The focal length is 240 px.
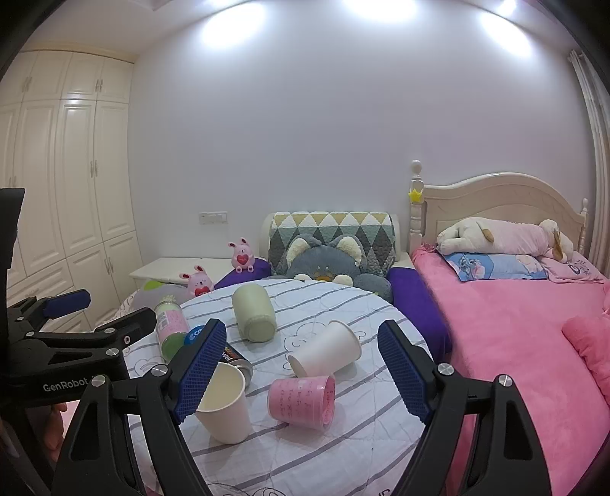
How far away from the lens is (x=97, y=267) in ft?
4.466

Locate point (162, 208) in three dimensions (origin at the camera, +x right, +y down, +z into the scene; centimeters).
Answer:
(-109.6, -41.9, 161.2)

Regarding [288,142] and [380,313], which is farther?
[288,142]

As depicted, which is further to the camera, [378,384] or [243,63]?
[243,63]

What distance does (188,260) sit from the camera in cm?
163.1

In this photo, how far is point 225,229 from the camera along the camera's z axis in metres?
1.532

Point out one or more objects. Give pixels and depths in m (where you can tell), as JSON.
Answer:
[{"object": "cream paper cup", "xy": [225, 408], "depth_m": 0.178}, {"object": "pink cup", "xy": [301, 401], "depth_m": 0.219}, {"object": "white paper cup", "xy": [326, 353], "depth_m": 0.295}, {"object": "green cup", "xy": [254, 319], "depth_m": 0.382}, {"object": "pink bed", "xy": [534, 343]}]

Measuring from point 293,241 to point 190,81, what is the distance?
145.4 cm

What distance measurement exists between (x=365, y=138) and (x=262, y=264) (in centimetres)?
87.8

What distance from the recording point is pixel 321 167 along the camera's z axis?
1.246 m

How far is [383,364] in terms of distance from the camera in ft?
1.053

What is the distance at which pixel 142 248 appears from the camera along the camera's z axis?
1815 mm

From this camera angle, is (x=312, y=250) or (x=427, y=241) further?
(x=427, y=241)

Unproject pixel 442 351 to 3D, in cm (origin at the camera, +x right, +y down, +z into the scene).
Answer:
(42.8, 27.1, 58.2)

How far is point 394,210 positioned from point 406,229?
12.9 centimetres

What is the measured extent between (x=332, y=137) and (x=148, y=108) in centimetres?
157.3

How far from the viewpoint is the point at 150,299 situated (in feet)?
3.735

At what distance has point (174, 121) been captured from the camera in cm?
134.1
